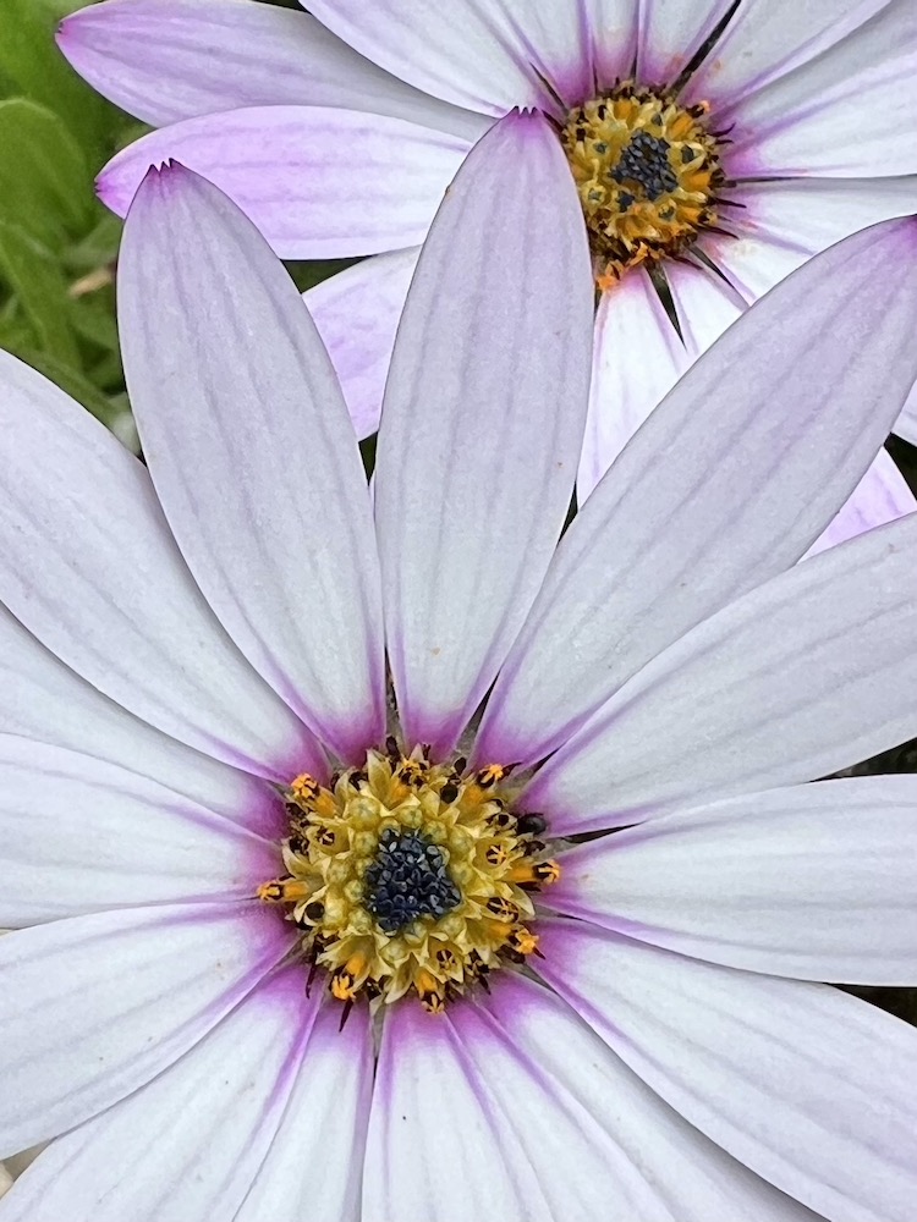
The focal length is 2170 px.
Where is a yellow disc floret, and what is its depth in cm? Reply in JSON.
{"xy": [410, 878], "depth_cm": 10.9}
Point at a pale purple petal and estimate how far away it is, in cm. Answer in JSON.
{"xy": [483, 422], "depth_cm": 9.8}
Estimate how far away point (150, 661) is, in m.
0.100
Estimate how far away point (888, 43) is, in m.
0.113
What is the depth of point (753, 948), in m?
0.101
